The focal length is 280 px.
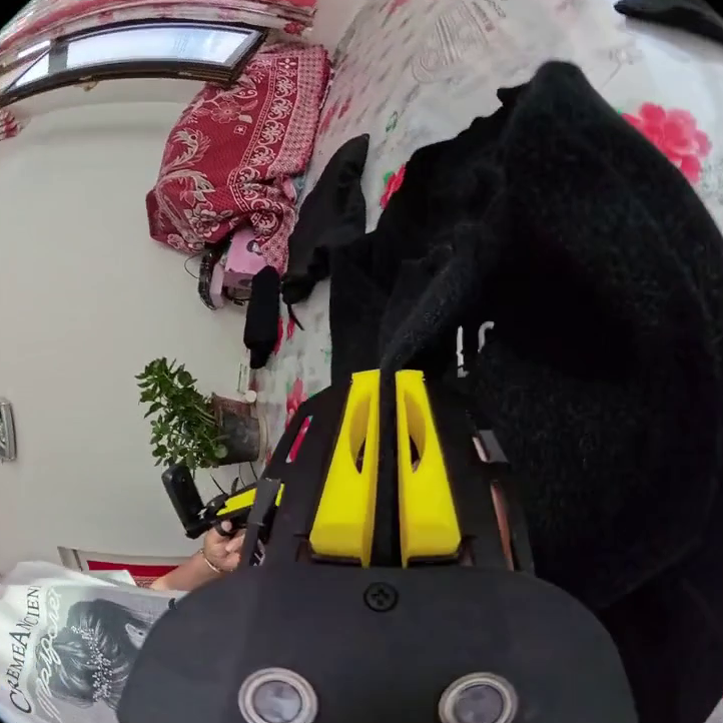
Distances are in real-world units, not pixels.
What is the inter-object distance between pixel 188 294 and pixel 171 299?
93 mm

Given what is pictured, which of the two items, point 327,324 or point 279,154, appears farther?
point 279,154

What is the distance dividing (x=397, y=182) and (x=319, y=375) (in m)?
0.367

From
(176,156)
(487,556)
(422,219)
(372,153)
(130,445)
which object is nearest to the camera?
(487,556)

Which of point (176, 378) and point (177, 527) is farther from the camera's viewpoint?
point (177, 527)

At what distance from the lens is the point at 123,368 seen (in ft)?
3.675

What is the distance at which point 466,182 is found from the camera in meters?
0.237

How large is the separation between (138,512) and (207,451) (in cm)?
94.9

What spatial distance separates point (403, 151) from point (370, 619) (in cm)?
51.0

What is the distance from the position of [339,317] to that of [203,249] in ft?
3.516

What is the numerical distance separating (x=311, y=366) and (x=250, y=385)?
88.3 centimetres

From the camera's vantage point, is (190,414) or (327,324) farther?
(190,414)

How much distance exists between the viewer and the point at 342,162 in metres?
0.467

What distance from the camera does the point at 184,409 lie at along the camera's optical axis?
849mm

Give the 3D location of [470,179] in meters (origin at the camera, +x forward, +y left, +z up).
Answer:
(0.232, -0.104, 0.179)

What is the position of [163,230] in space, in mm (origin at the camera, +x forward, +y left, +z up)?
(1119, 979, 657)

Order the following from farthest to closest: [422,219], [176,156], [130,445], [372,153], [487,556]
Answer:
1. [130,445]
2. [176,156]
3. [372,153]
4. [422,219]
5. [487,556]

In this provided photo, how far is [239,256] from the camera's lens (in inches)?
39.44

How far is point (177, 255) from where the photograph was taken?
1229mm

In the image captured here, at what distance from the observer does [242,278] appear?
105.2 centimetres

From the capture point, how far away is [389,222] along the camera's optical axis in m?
0.323

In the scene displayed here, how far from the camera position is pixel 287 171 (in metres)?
0.918

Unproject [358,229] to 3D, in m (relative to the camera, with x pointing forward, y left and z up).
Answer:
(0.425, 0.005, 0.211)
